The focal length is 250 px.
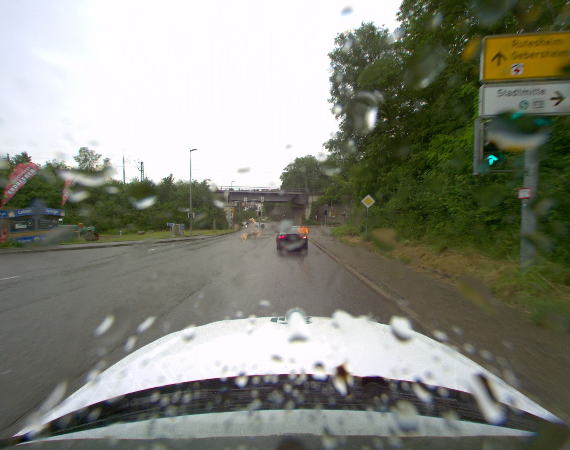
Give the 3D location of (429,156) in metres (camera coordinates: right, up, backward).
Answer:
(6.34, 2.99, -10.93)

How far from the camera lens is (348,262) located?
29.3ft

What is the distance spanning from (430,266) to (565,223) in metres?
3.18

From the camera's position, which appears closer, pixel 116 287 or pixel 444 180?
pixel 116 287

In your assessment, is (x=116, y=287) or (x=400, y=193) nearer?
(x=116, y=287)

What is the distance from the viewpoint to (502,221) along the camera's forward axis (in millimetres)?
6322

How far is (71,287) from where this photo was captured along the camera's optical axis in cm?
627

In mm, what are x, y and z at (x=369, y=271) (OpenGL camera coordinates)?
(2451, -1324, -7245)

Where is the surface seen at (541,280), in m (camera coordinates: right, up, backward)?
(4.57, -0.97, -4.43)

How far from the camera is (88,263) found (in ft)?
35.0

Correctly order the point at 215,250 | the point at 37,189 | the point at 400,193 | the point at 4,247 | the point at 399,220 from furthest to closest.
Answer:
the point at 37,189, the point at 4,247, the point at 215,250, the point at 399,220, the point at 400,193

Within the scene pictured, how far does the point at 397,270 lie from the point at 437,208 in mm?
3097

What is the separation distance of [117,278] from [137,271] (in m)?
1.00

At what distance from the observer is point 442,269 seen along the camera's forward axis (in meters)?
6.90

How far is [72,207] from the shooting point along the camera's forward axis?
4191 centimetres

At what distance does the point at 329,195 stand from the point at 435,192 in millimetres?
51267

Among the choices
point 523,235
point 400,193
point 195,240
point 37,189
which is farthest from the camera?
point 37,189

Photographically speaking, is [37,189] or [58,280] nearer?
[58,280]

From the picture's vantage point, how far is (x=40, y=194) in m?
38.2

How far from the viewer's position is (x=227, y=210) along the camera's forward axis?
2383 inches

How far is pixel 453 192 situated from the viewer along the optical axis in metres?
8.16

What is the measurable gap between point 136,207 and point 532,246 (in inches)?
1970

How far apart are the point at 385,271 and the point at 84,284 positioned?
26.8ft
